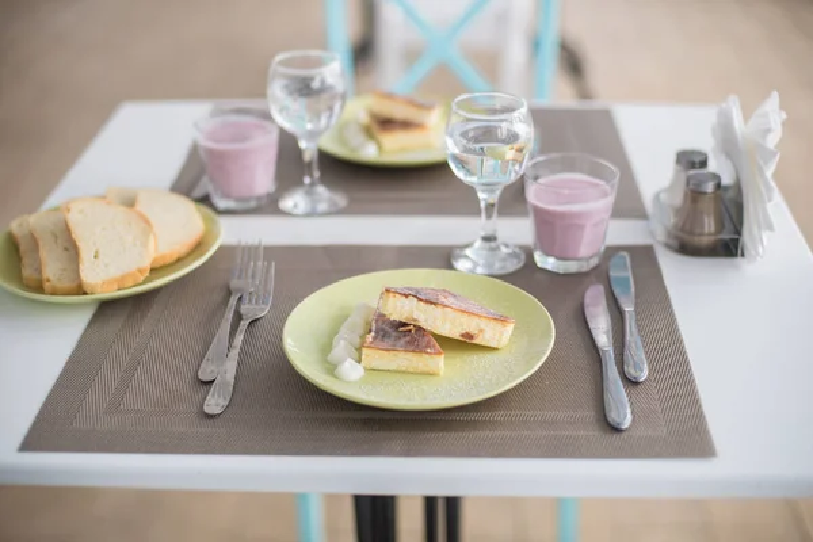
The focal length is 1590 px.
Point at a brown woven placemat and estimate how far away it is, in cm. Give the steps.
Position in the image: (308, 420)
Edge pixels: (64, 377), (693, 377)
Apparent size = 693 - 64 = 629 px
Actual size ≈ 45.3 cm
Distance from the camera = focal length · actual size / apparent size = 1590 · 45.3 / 629 = 114.5 cm
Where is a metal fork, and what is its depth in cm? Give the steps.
Position in the image: (248, 316)
Edge pixels: (212, 415), (273, 262)
Apparent size = √((273 - 212)² + (415 - 262)²) = 165 px
Actual size ≈ 13.0 cm
Distance from the camera = focal length · actual size / apparent size = 1590 · 13.0 / 165 = 125.3 cm
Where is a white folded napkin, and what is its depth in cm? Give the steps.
Position in the image: (749, 164)
Edge pixels: (736, 96), (755, 259)
Apparent size = √((755 - 736)² + (259 - 96)²) = 164 px
Actual size ≈ 13.6 cm
Distance from the camera = focal length · actual size / apparent size = 1590 · 13.6 / 164 = 131.9 cm
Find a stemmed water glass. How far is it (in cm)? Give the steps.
Position in the image: (488, 170)
Edge pixels: (487, 274), (489, 92)
Apparent size = √((489 - 487)² + (274 - 92)²) = 182 px
Actual size ≈ 14.6 cm
Distance from the camera = focal length · actual size / apparent size = 1590 · 14.6 / 182 = 127.5 cm
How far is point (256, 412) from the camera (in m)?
1.132
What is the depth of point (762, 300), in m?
1.263
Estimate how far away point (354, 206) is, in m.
1.445
